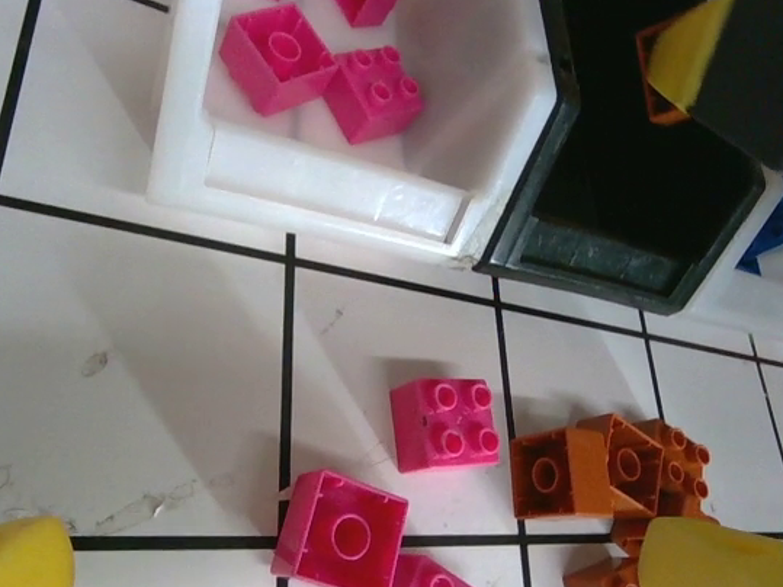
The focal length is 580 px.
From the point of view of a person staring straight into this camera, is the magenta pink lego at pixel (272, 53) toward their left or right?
right
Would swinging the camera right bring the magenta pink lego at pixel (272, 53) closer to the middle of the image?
no
